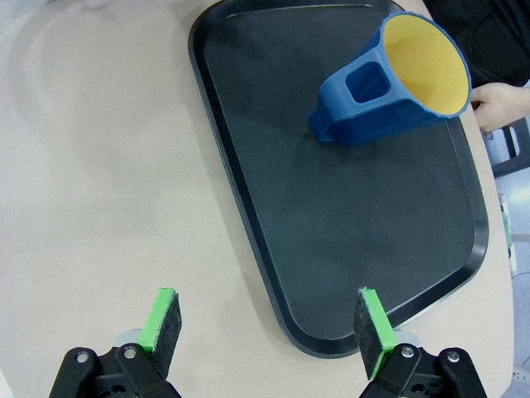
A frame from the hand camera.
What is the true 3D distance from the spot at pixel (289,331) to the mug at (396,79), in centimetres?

19.9

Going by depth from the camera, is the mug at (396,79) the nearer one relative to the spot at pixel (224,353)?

Yep

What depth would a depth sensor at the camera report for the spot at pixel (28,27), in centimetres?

22.1

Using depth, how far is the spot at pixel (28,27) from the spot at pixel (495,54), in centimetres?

60.4

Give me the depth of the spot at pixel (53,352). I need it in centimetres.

20.5

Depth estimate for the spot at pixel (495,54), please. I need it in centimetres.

33.8

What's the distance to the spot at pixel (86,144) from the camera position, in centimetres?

23.0

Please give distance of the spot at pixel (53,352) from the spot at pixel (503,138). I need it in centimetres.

199.6

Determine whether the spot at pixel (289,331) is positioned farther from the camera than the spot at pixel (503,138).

Nope

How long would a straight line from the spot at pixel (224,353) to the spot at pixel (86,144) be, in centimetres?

21.1

